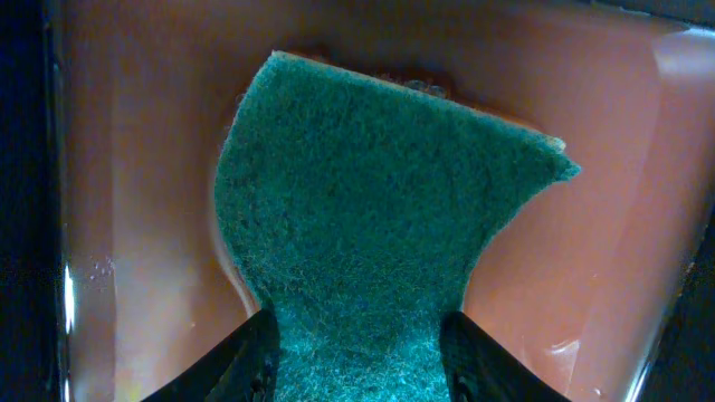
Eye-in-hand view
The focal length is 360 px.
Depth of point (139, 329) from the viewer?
Approx. 0.103 m

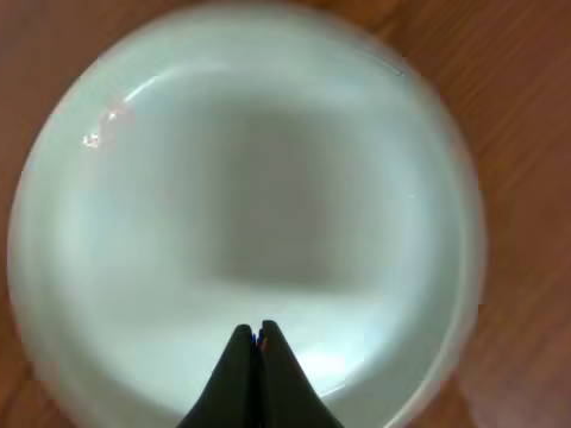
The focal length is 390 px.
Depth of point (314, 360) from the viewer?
Approx. 0.171 m

